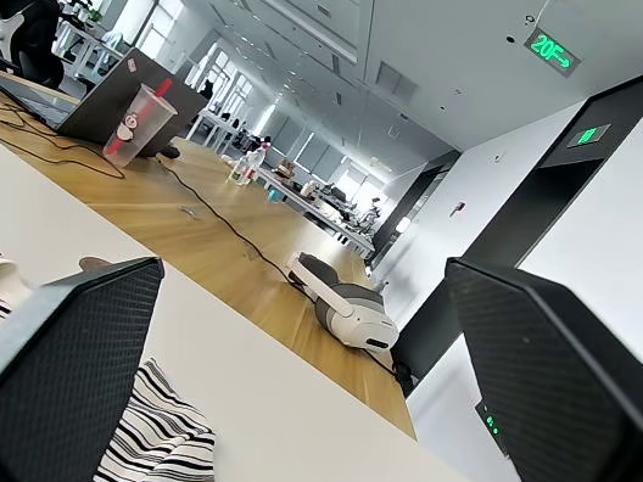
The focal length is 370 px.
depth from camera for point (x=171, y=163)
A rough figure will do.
1072 mm from the camera.

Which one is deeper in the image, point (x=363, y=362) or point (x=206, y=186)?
Point (x=206, y=186) is farther.

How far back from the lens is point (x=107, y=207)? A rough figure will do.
574 mm from the camera.

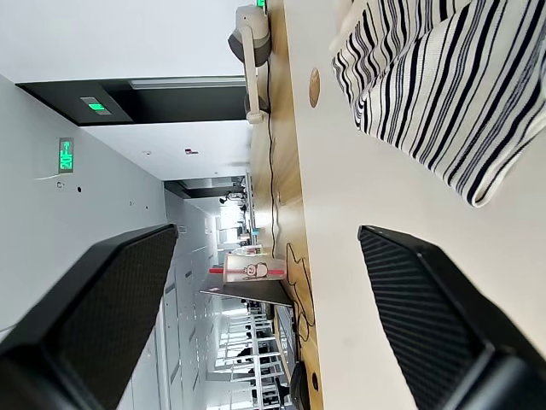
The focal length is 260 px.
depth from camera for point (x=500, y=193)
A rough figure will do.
122 mm from the camera.

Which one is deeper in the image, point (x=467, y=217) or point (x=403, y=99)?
Point (x=403, y=99) is farther.

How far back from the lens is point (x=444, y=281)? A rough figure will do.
58 mm from the camera.

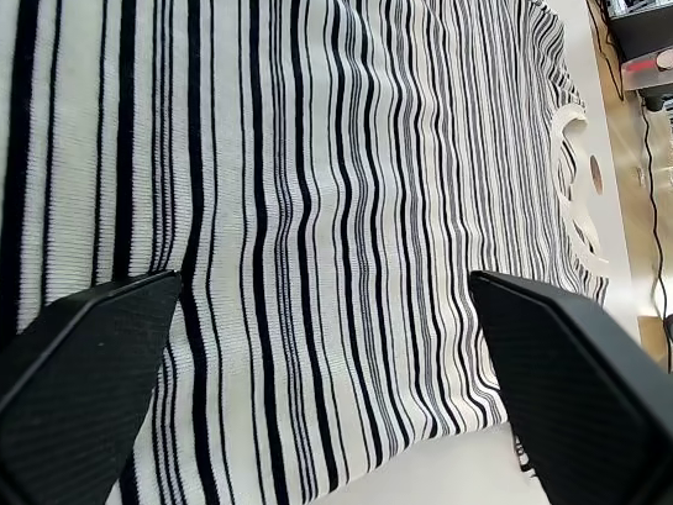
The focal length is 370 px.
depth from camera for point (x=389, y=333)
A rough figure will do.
156 mm from the camera.

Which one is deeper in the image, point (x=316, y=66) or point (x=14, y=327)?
Point (x=316, y=66) is farther.

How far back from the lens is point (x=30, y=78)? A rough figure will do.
86 mm from the camera.

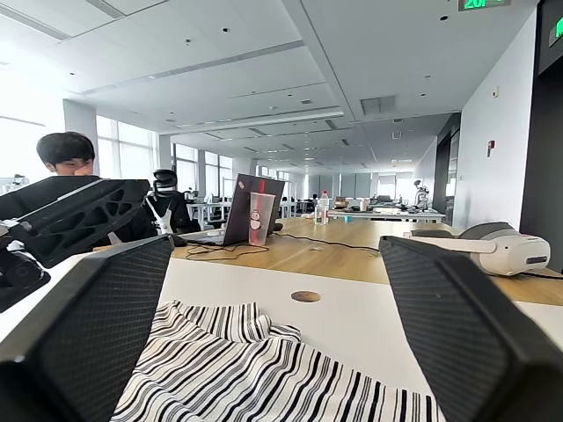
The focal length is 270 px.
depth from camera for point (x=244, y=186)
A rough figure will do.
836 mm from the camera.

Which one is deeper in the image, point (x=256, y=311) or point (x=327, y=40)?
Point (x=327, y=40) is farther.

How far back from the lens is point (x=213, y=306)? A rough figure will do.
387 mm from the camera.

